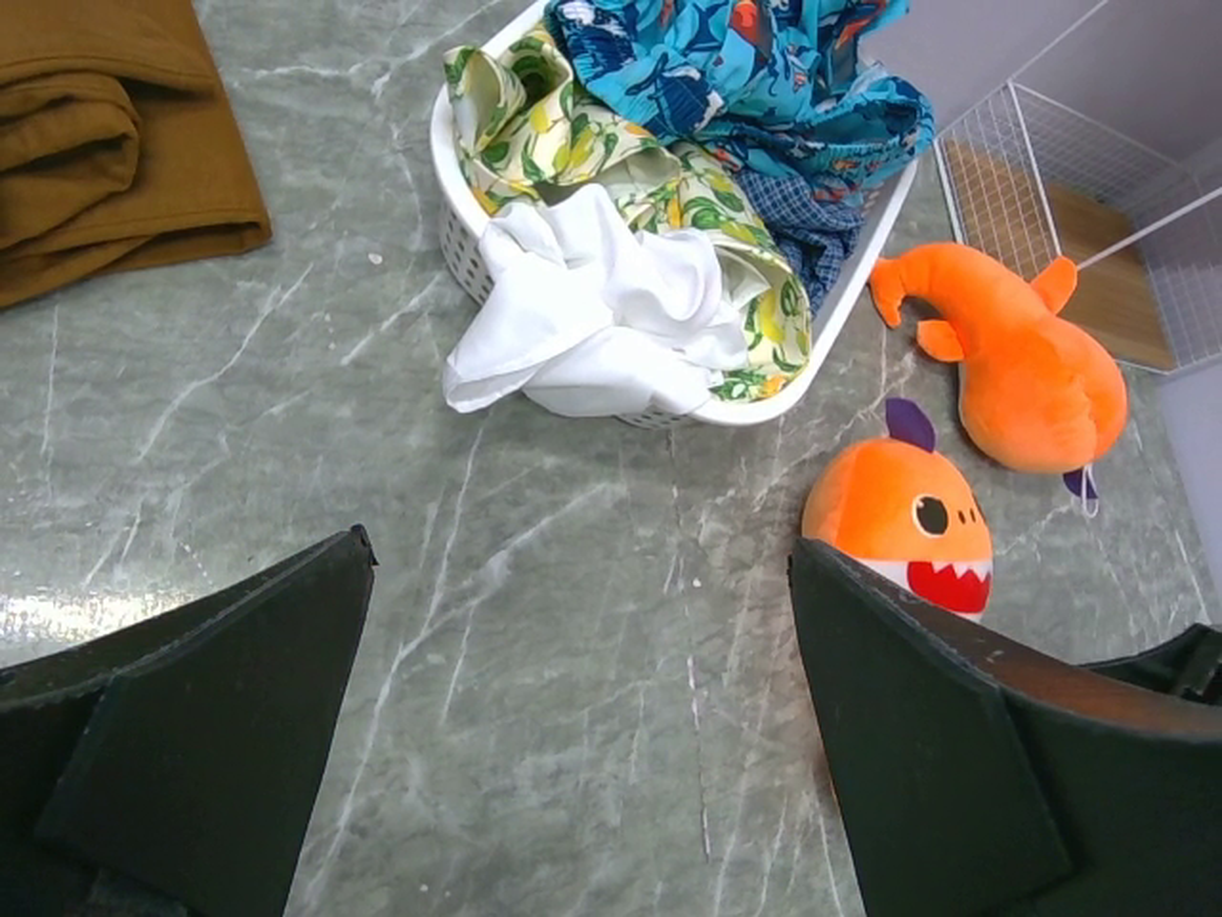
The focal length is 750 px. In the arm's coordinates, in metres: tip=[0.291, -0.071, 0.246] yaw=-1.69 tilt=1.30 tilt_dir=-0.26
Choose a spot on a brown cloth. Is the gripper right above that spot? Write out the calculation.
Brown cloth: pixel (125, 167)
Where the gripper would land: (364, 670)
Gap right in the picture: about -0.137 m
Gap up in the picture: about 0.194 m
Picture right, in the arm's axes = (cos(yaw), sin(yaw)) = (cos(-1.69), sin(-1.69)) = (-0.119, -0.993)
Picture up, in the arm's axes = (-sin(yaw), cos(yaw)) = (0.993, -0.119)
Move = gap right * picture right + gap up * picture up = -0.137 * (-0.119, -0.993) + 0.194 * (0.993, -0.119) = (0.209, 0.113) m
Target = tip + move = (0.291, -0.071) + (0.209, 0.113) = (0.500, 0.042) m
Length of the move = sqrt(0.209^2 + 0.113^2) = 0.238 m
Lined up (within 0.02 m)? 0.238 >= 0.02, so no
